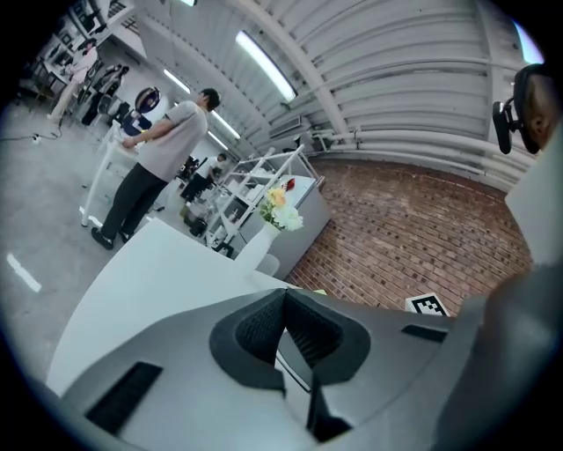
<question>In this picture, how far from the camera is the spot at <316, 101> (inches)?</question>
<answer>65.6 in.</answer>
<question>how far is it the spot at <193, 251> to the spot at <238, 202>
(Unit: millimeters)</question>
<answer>1763 mm.</answer>
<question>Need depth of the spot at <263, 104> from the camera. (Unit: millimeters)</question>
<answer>2346 mm.</answer>
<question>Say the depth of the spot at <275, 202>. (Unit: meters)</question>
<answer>0.443 m.</answer>
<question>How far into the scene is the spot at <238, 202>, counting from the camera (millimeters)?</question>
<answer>2053 mm.</answer>
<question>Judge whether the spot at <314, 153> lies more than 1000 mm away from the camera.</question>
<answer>Yep.</answer>
